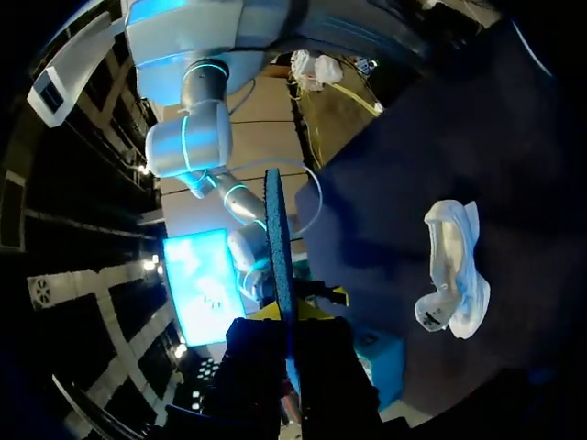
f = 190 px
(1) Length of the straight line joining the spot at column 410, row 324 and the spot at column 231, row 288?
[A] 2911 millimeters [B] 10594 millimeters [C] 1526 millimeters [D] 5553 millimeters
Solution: C
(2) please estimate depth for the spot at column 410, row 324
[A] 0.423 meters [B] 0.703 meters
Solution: A
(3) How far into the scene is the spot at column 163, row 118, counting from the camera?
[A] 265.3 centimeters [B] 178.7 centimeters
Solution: B
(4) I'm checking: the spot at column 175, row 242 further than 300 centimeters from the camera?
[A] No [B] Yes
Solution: A
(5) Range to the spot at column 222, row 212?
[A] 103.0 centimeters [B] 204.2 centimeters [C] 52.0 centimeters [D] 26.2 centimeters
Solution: B
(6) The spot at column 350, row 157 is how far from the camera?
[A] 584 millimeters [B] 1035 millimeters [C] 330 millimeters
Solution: A
